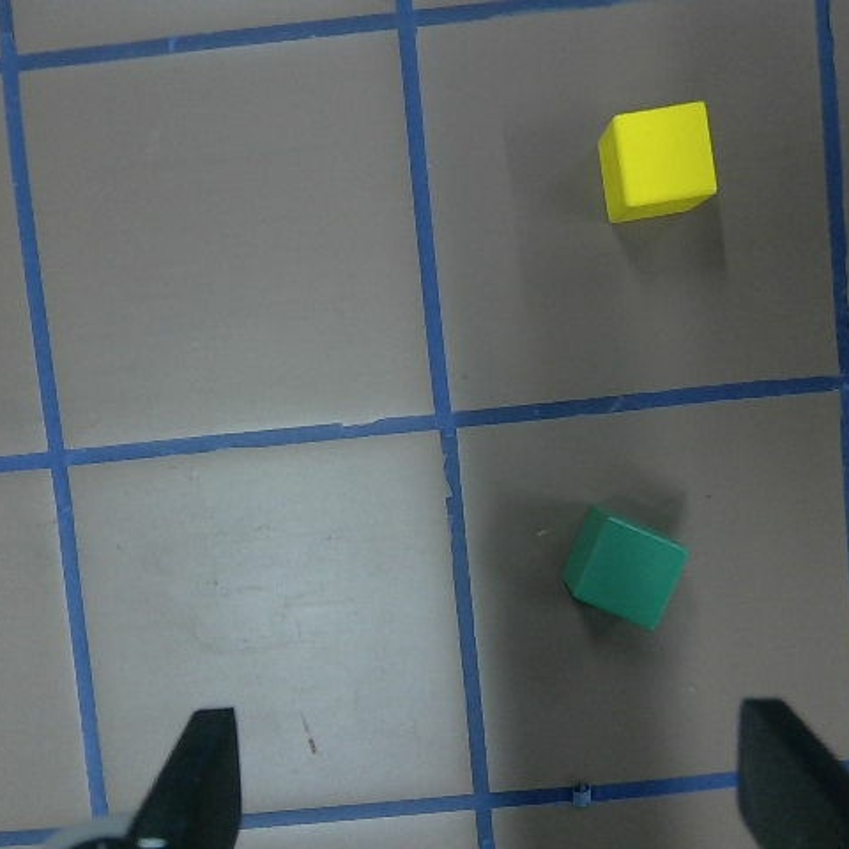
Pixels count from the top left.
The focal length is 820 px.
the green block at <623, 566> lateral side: Right
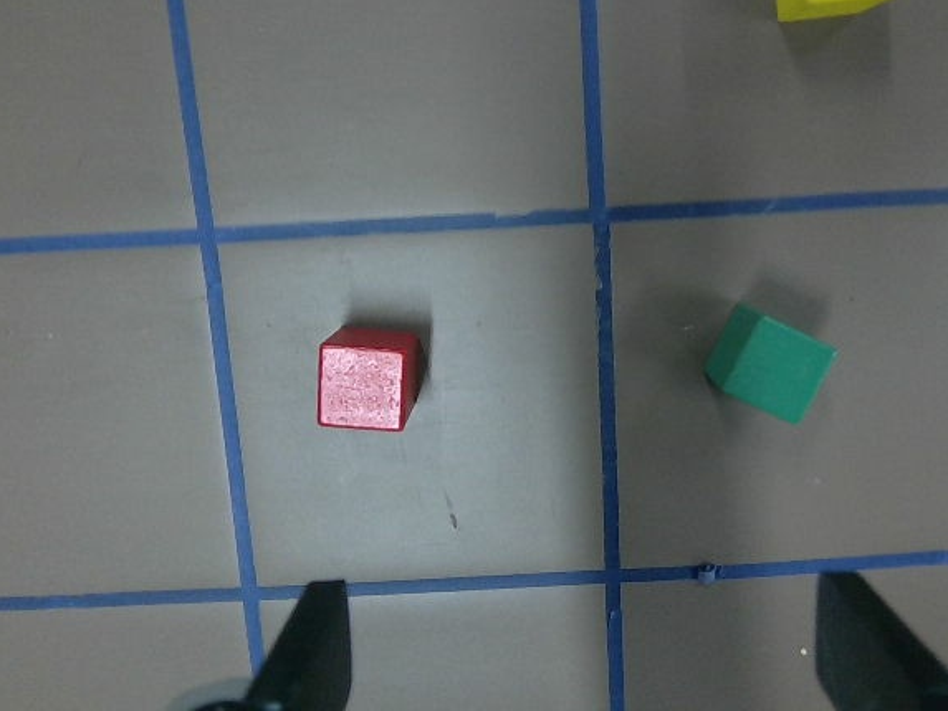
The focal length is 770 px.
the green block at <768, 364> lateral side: Right
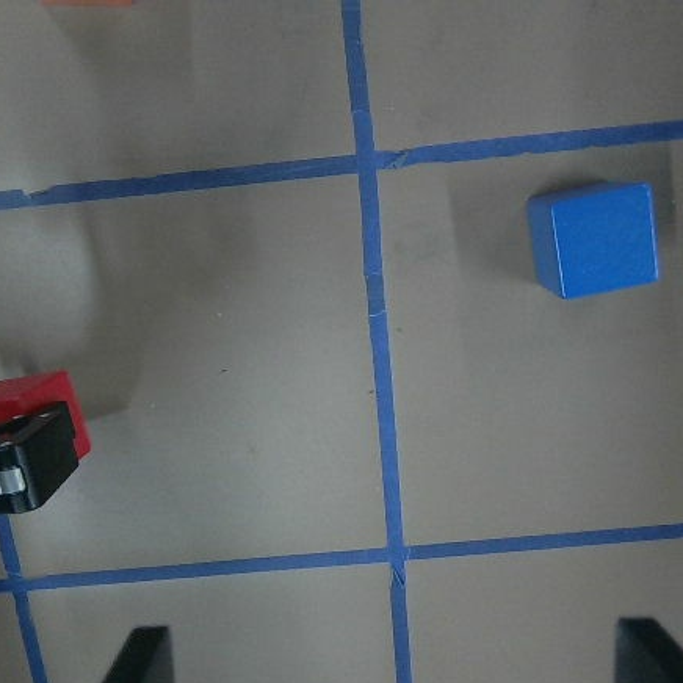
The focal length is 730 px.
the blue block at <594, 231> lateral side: Right
